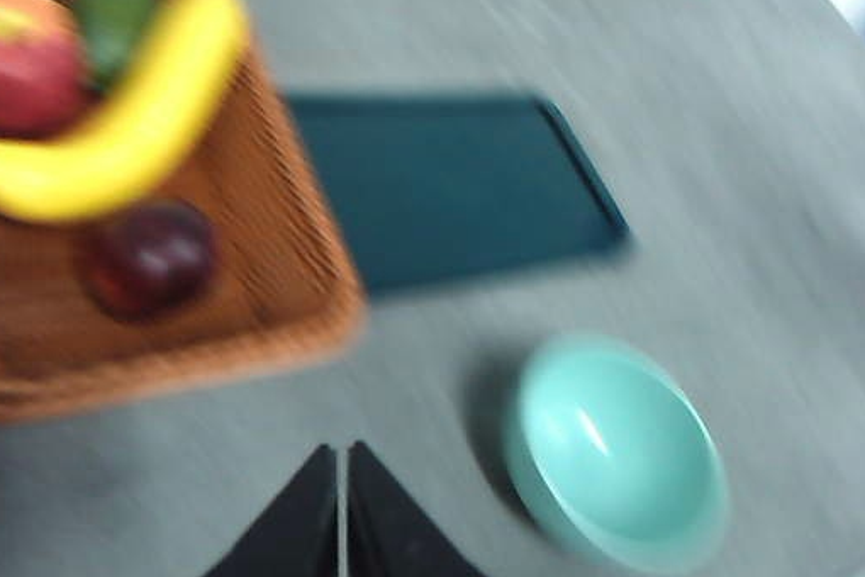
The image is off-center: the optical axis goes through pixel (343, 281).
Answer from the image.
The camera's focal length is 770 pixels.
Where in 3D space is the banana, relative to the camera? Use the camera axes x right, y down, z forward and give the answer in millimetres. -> [-125, -52, 373]
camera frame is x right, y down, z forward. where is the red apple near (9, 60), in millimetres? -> [-156, -104, 363]
